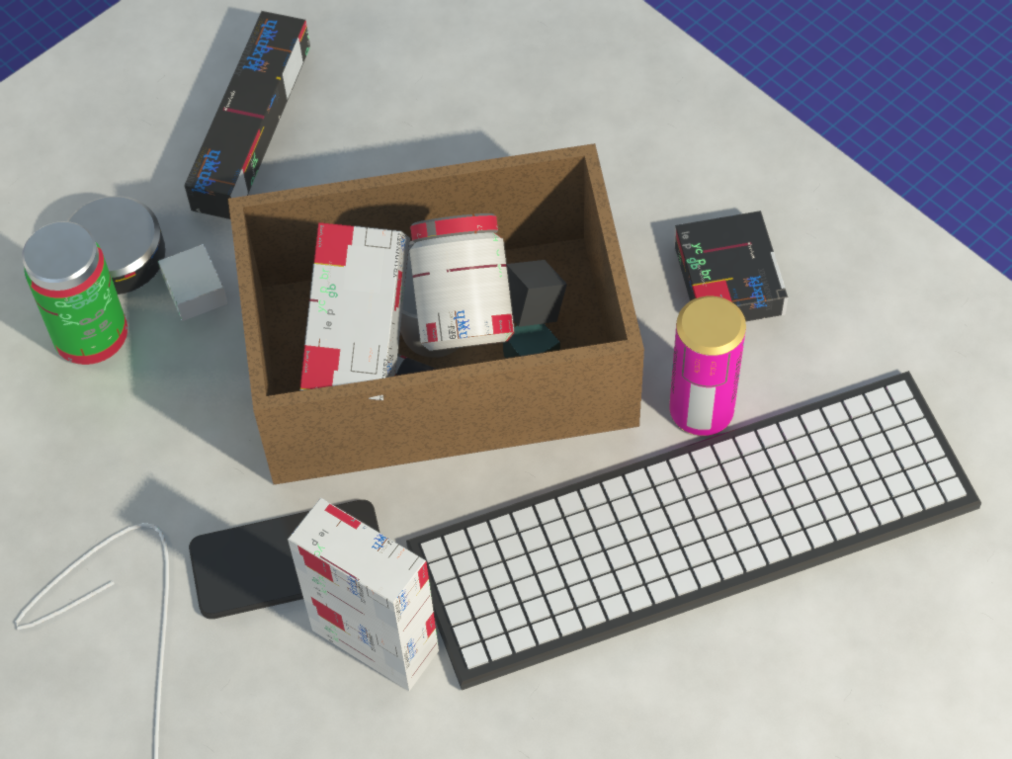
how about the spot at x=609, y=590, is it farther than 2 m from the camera no
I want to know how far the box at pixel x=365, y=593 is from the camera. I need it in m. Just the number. 1.42
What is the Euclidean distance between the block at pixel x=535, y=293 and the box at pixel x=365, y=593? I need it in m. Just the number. 0.33
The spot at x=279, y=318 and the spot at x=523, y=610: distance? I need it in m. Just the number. 0.34
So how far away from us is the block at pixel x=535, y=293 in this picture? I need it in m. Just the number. 1.63
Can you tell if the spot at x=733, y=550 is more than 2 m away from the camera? no
